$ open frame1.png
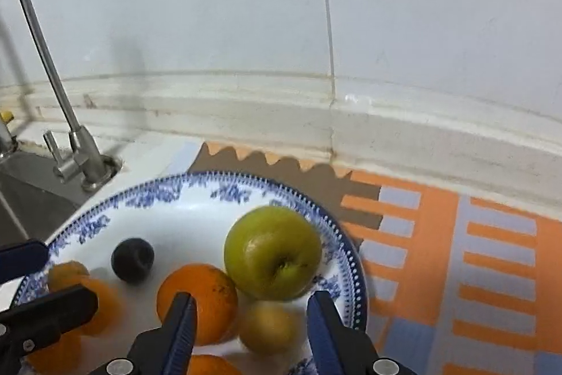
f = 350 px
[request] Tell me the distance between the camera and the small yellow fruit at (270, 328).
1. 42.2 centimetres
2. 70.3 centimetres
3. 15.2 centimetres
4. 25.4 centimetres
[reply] 3
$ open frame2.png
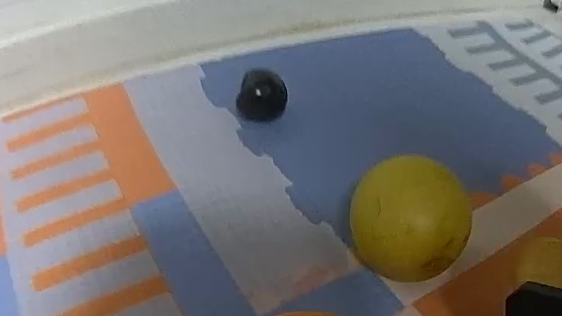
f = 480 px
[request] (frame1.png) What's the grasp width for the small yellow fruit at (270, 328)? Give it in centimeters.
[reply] 2.7 centimetres
